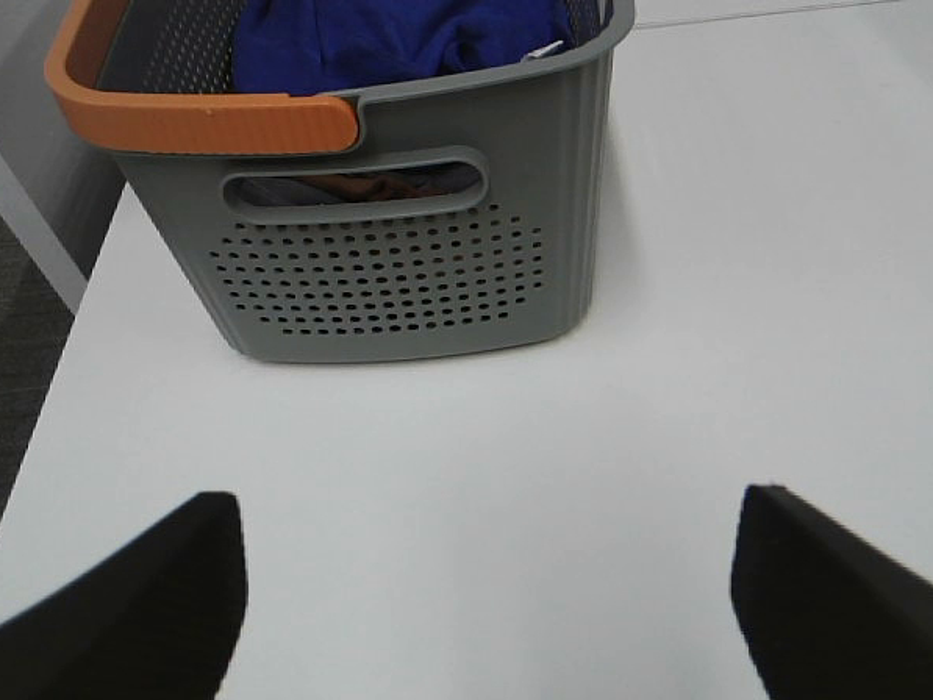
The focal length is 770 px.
My fingers reach the ribbed orange handle @ <196, 117> once I move 12 cm to the left, 4 cm up and 24 cm forward.
